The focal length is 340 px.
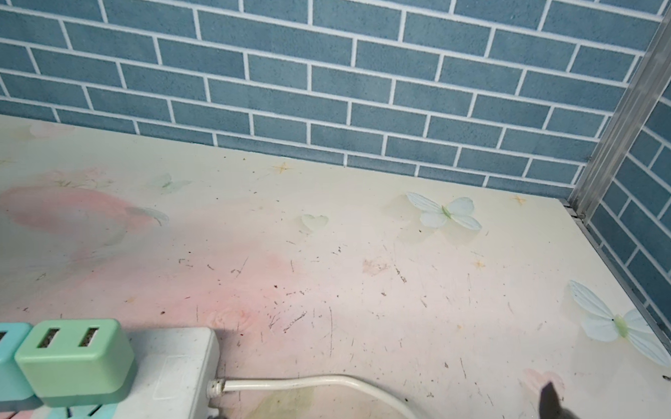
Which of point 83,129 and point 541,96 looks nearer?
point 541,96

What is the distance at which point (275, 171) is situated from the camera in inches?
20.87

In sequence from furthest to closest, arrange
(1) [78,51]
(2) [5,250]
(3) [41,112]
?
1. (3) [41,112]
2. (1) [78,51]
3. (2) [5,250]

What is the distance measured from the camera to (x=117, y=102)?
608 mm

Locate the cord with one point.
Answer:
(364, 384)

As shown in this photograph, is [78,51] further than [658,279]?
Yes

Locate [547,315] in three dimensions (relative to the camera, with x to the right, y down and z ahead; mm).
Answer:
(229, 107, 328)

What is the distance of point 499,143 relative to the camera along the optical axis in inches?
21.34

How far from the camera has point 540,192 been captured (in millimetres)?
576

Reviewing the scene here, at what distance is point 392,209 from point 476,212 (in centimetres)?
13.0

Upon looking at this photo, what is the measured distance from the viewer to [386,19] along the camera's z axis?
0.48m

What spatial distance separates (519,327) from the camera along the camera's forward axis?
0.31 metres

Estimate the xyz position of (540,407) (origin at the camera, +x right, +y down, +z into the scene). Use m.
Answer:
(0.162, 0.147, 0.237)

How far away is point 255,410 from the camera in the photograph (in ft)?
0.81

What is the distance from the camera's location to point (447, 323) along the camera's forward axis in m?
0.32

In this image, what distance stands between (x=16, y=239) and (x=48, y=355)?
0.25 metres

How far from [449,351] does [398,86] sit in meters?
0.38

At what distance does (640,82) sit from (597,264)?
266 mm
